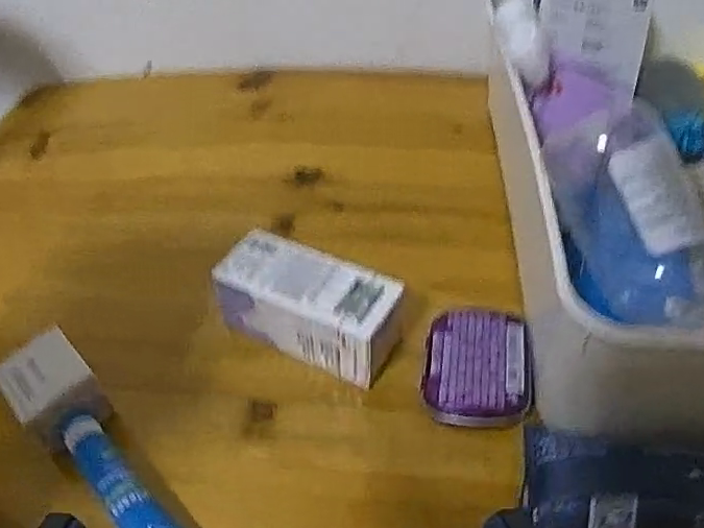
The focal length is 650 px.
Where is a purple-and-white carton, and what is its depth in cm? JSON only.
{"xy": [310, 307], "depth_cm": 28.3}
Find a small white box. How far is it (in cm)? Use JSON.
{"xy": [45, 381], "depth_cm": 28.1}
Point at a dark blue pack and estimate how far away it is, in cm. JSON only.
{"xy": [644, 490], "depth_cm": 21.6}
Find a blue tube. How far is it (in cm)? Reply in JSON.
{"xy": [138, 510], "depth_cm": 25.8}
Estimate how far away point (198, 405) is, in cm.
29.9
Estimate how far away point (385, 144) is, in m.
0.41
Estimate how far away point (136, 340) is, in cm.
32.8
